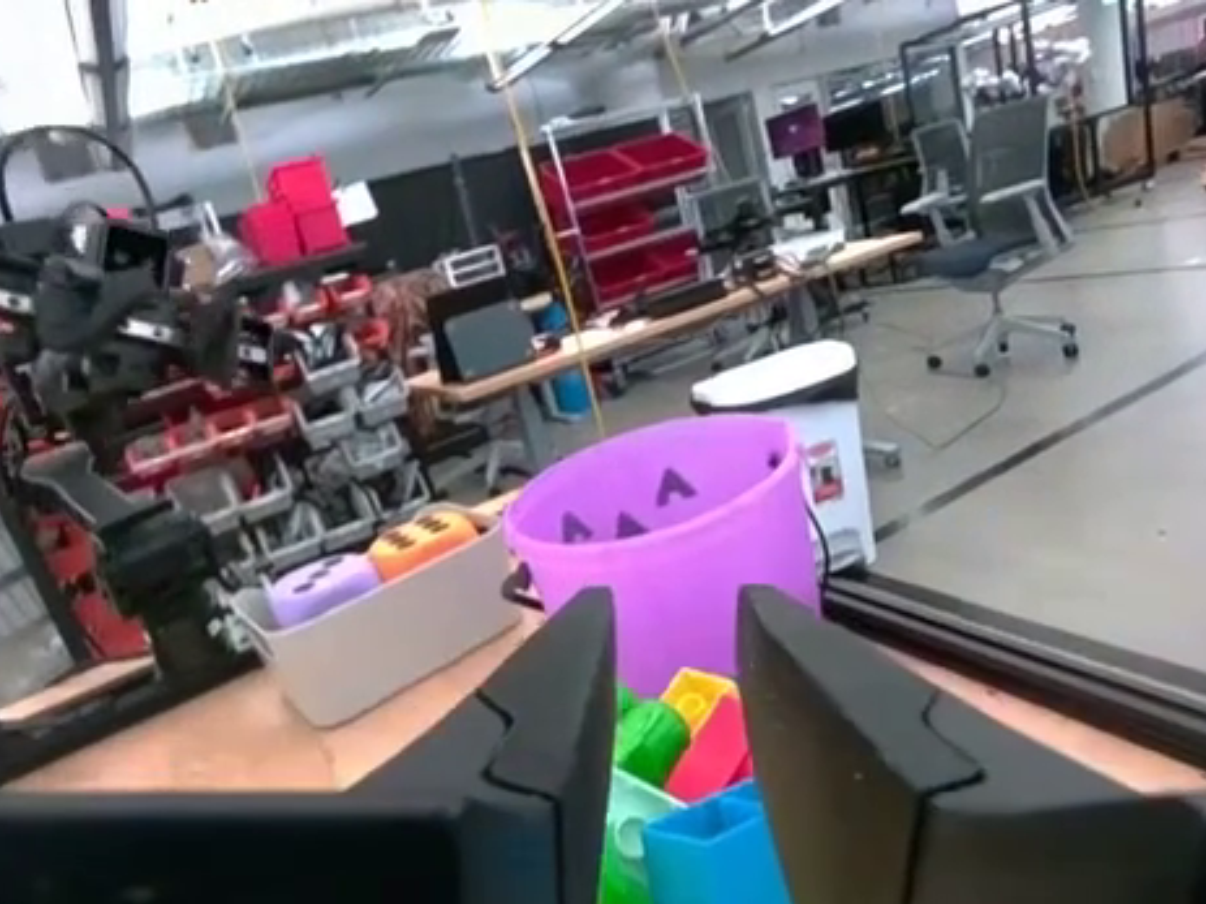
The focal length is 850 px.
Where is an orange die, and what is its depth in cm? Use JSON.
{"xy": [425, 543], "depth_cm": 64.3}
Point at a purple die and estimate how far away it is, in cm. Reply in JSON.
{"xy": [319, 592], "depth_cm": 61.1}
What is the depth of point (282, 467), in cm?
232.2
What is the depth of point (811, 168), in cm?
541.9
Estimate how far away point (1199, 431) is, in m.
2.753
